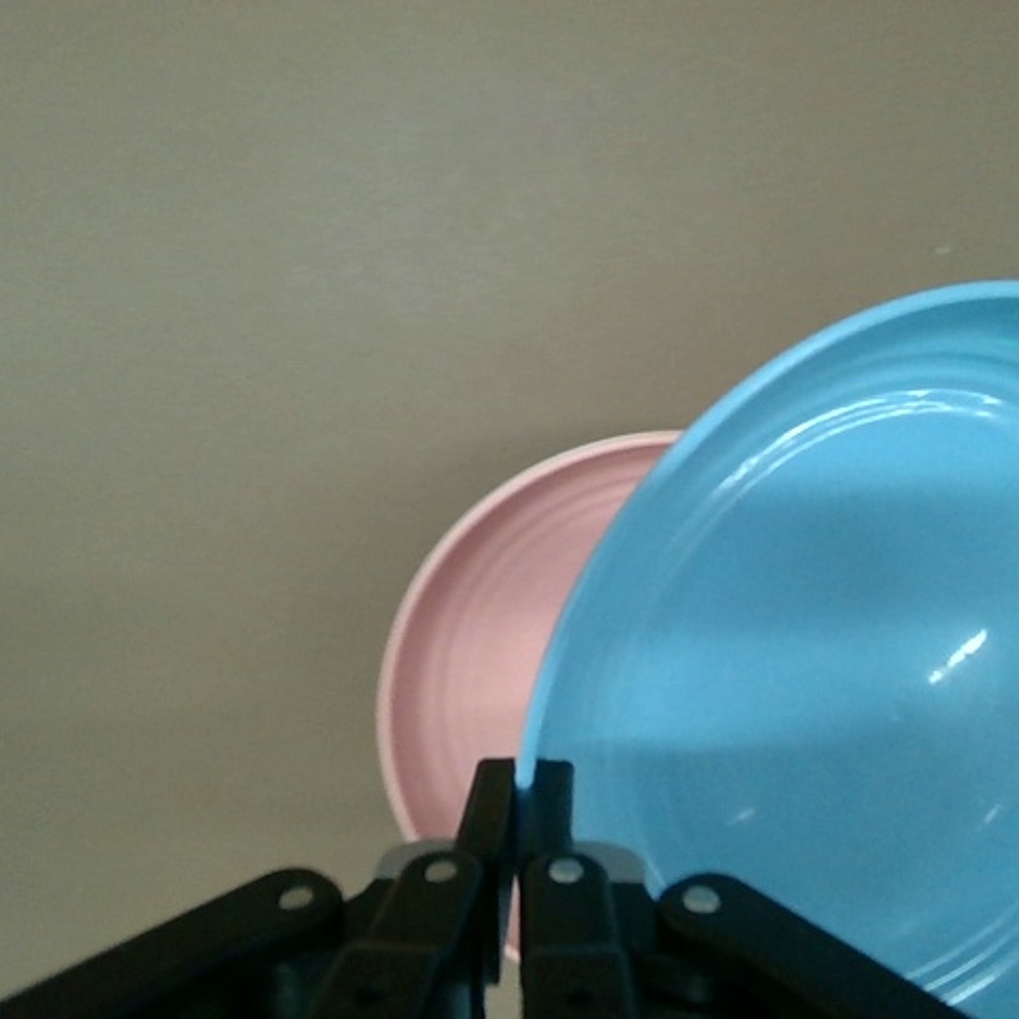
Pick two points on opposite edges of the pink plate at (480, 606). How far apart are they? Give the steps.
True span ≈ 13.1 cm
Opposite edges: (393, 810), (572, 451)
Apparent span = √((572 - 393)² + (810 - 451)²) = 401 px
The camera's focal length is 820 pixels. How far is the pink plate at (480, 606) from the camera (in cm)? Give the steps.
Distance from the camera = focal length · true span / apparent span = 820 · 13.1 / 401 = 26.8 cm
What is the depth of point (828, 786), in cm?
18.1
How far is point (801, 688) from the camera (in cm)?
17.5
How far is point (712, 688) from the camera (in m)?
0.169
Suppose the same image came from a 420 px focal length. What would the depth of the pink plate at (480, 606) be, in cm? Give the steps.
Distance from the camera = focal length · true span / apparent span = 420 · 13.1 / 401 = 13.7 cm
